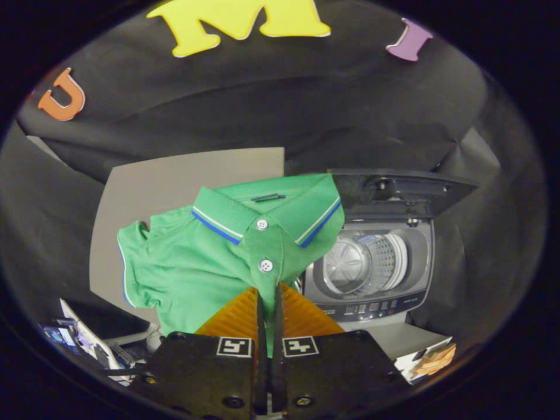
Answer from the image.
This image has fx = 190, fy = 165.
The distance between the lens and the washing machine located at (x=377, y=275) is 453 mm.
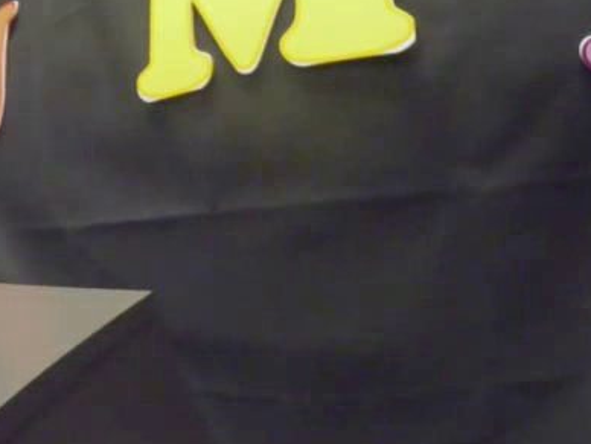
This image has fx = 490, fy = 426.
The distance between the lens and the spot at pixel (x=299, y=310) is 659 mm.
